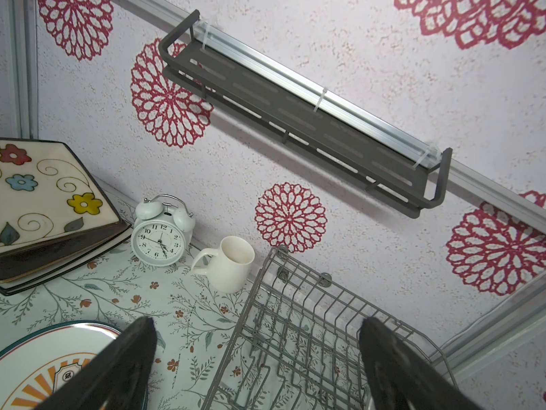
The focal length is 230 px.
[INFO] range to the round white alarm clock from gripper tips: 407 millimetres
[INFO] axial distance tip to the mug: 303 millimetres
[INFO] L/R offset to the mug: 66 millimetres to the left
